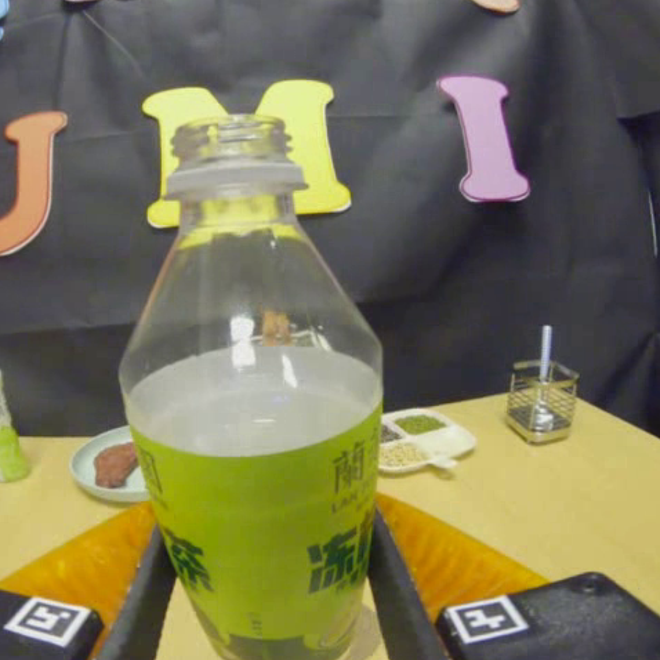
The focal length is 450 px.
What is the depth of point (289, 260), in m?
0.09
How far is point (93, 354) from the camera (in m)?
0.69
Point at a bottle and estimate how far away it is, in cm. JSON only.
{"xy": [253, 391], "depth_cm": 8.2}
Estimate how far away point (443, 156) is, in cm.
68.6
